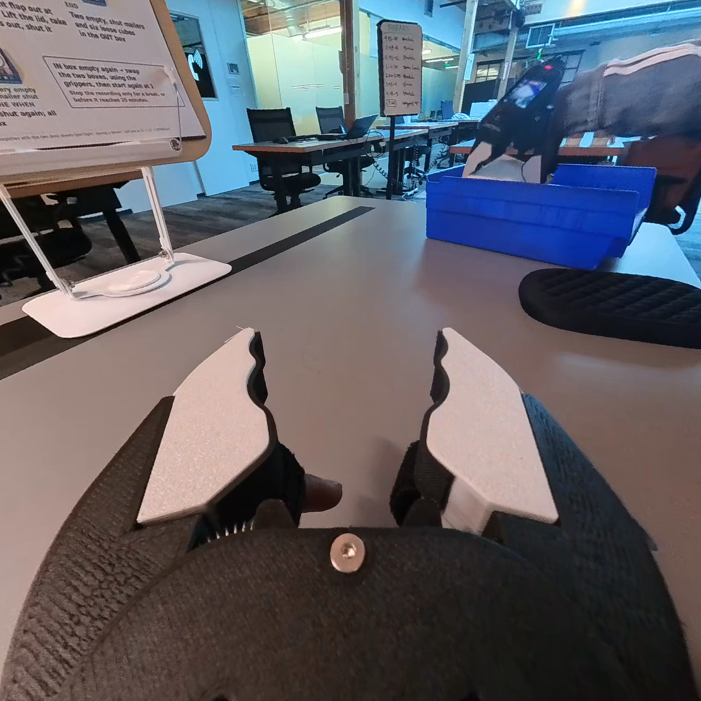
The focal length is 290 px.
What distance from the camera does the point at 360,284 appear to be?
403 mm

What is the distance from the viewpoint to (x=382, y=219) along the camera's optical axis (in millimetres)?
660

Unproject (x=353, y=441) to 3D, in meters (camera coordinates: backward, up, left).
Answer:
(-0.207, -0.063, -0.002)

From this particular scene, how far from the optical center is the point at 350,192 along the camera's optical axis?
325.0 cm

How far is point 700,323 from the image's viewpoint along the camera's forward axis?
26.7 cm

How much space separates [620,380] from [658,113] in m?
0.403

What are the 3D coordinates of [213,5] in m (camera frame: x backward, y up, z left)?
(-3.905, 4.604, 1.817)

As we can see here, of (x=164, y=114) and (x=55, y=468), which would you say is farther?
(x=164, y=114)

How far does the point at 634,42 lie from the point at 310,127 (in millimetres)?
5378

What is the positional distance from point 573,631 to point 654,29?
8.231 m

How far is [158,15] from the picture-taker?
34.8 cm

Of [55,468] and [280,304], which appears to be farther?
[280,304]

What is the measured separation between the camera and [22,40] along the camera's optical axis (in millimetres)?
270

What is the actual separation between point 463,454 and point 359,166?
147.72 inches

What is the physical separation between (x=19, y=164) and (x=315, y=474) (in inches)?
15.17

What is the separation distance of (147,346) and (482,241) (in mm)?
494

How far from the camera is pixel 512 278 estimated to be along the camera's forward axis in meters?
0.401

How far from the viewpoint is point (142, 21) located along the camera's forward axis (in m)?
0.335

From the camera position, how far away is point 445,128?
4.045 meters

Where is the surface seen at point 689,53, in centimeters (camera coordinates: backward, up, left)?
(-34.9, 35.4, -40.4)

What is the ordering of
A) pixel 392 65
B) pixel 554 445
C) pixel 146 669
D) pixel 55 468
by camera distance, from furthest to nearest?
1. pixel 392 65
2. pixel 55 468
3. pixel 554 445
4. pixel 146 669

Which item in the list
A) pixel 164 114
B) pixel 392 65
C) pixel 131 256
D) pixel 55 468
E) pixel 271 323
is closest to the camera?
pixel 55 468

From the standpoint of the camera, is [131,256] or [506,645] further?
[131,256]
